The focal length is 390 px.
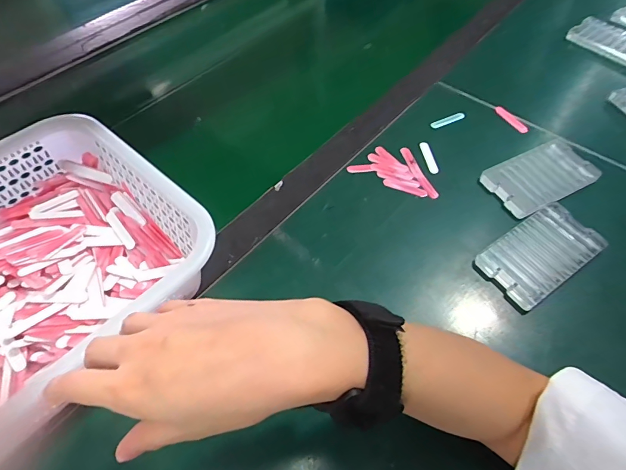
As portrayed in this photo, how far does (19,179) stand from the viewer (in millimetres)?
399

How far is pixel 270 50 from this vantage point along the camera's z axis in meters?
1.997

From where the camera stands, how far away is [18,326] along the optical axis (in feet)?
1.056

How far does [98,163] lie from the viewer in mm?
422

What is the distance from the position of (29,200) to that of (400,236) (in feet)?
1.284

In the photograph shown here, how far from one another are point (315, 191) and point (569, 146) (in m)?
0.276

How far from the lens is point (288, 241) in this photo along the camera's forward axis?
40.3 cm

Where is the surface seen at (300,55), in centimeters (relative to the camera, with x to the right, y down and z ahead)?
(-6.1, -89.4, 193.0)

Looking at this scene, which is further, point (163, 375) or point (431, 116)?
point (431, 116)

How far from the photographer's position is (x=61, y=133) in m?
0.407

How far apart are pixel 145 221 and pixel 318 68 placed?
1784mm

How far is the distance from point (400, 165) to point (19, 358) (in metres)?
0.407

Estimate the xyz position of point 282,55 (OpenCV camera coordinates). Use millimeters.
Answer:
(-155, -923, 1987)

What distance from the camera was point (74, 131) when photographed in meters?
0.410

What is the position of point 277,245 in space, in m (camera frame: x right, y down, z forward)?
(-0.037, 0.011, 0.400)

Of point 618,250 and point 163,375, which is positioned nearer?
point 163,375

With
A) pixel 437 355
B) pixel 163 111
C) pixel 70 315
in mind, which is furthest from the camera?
pixel 163 111

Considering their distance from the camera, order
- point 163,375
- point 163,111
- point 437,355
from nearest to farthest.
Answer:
1. point 163,375
2. point 437,355
3. point 163,111

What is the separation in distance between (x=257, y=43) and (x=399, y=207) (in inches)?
73.07

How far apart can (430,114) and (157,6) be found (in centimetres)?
51.6

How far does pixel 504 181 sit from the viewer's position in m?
0.410

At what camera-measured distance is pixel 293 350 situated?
161 mm

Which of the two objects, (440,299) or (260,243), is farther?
(260,243)
